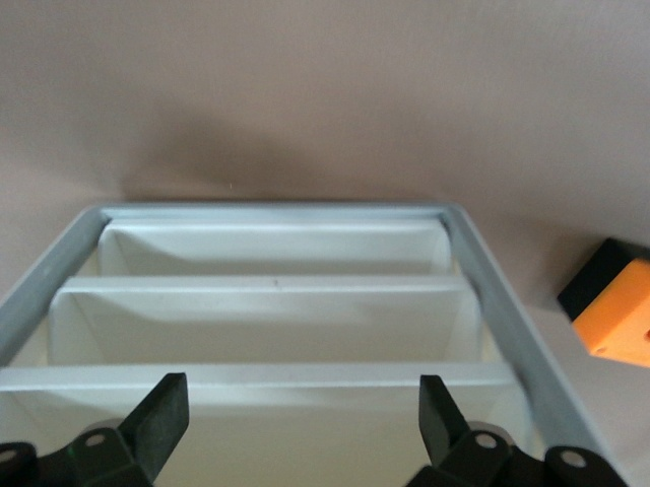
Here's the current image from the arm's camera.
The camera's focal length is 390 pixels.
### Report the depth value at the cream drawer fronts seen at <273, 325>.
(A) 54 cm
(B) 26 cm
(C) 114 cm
(B) 26 cm

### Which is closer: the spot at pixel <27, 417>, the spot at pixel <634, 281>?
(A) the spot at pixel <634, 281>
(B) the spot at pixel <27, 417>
(B) the spot at pixel <27, 417>

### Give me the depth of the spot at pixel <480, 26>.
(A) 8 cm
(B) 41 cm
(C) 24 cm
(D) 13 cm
(C) 24 cm

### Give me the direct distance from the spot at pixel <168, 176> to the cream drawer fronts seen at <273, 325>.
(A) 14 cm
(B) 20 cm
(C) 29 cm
(A) 14 cm

